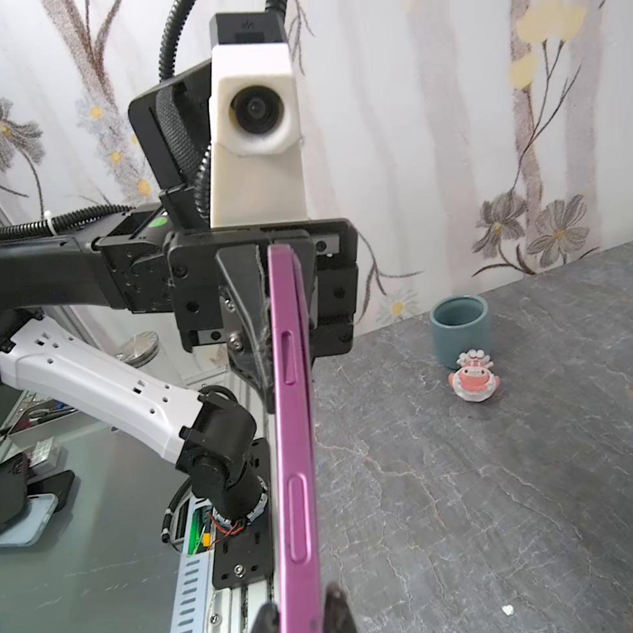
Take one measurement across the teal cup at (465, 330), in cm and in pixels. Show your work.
True span ≈ 7.5 cm
Opposite edges: (433, 336), (491, 327)
Span in the image = √((491 - 433)² + (336 - 327)²) = 59 px
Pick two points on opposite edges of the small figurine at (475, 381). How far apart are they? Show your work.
True span ≈ 6.3 cm
Opposite edges: (461, 353), (484, 399)
Span in the image = √((484 - 461)² + (399 - 353)²) = 51 px
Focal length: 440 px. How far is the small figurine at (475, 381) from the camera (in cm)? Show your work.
Depth = focal length · true span / span in the image = 440 · 6.3 / 51 = 54.4 cm
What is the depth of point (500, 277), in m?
0.782
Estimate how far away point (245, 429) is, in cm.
49.4
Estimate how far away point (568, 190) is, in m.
0.707
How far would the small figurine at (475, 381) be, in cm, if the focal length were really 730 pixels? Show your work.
Depth = focal length · true span / span in the image = 730 · 6.3 / 51 = 90.2 cm
